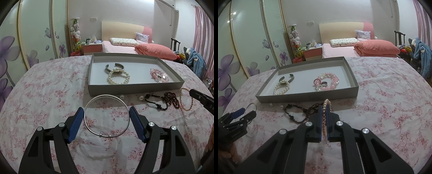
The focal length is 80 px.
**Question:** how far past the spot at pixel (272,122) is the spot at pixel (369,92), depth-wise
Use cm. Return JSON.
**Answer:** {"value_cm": 3.2}

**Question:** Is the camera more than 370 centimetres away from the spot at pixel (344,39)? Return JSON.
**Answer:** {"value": false}

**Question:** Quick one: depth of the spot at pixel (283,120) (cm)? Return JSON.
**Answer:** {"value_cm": 18.0}

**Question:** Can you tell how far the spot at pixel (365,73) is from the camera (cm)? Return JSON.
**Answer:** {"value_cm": 28.1}

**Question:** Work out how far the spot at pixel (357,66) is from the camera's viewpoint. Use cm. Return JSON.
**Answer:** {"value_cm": 32.7}

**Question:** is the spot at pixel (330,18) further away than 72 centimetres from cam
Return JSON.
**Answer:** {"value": true}

